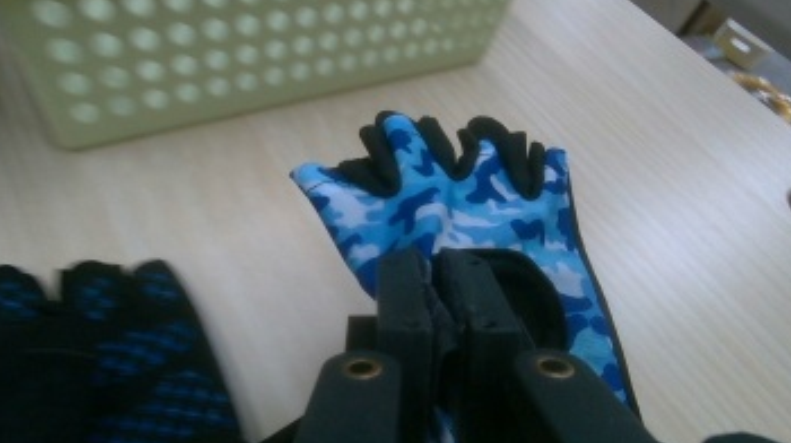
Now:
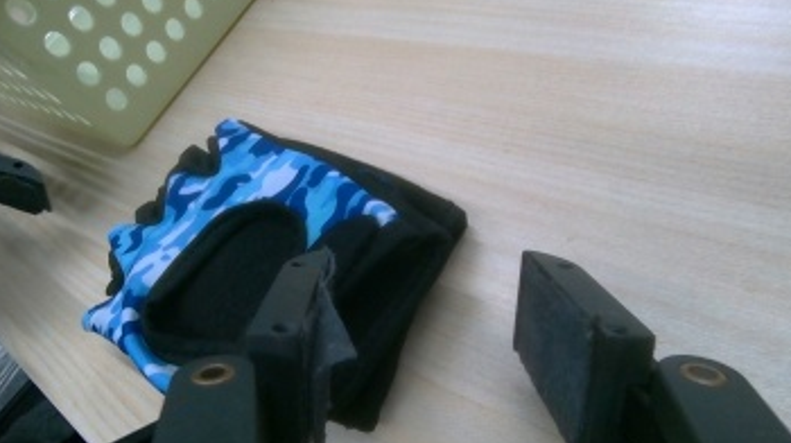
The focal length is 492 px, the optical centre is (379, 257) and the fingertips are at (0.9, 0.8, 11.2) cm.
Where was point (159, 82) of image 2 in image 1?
[138, 120]
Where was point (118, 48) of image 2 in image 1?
[121, 80]
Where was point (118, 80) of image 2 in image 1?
[100, 101]
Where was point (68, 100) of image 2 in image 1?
[38, 91]
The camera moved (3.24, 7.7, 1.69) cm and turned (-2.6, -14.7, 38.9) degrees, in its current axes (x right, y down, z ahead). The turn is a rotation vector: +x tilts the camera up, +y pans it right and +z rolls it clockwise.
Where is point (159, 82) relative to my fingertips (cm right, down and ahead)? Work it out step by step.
In image 1: (138, 120)
Lens distortion: small
Corrected for the turn = (138, 120) rotated by (2.6, 14.7, -38.9) degrees = (236, 239)
Shift in y = 239 - 82 = 157 px
Pixels from centre = 239 - 257 = -18 px
Depth = (focal length * move down - pixels from centre * move ahead) / shift = (492 * 7.7 - (-18) * 1.69) / 157 = (3788.4 - (-30.42)) / 157 = 3818.82 / 157 = 24.3 cm
Right of the camera = (x - centre x) * depth / focal length = (159 - 379) * 24.3 / 492 = -10.9 cm
Down from the camera = (y - centre y) * depth / focal length = (82 - 257) * 24.3 / 492 = -8.6 cm
From the fingertips = (right, down, depth) - fingertips = (-10.9, -8.6, 24.3) - (0.9, 0.8, 11.2) = (-11.8, -9.4, 13.1) cm
If I closed now, would that point be between the fingertips? no
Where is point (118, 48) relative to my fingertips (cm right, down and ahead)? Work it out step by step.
In image 1: (121, 80)
Lens distortion: small
Corrected for the turn = (121, 80) rotated by (2.6, 14.7, -38.9) degrees = (203, 221)
Shift in y = 221 - 48 = 173 px
Pixels from centre = 221 - 257 = -36 px
Depth = (focal length * move down - pixels from centre * move ahead) / shift = (492 * 7.7 - (-36) * 1.69) / 173 = (3788.4 - (-60.84)) / 173 = 3849.24 / 173 = 22.2 cm
Right of the camera: about -11.9 cm
Down from the camera: about -9.5 cm
From the fingertips = (right, down, depth) - fingertips = (-11.9, -9.5, 22.2) - (0.9, 0.8, 11.2) = (-12.8, -10.3, 11.0) cm
If I closed now, would that point be between the fingertips? no
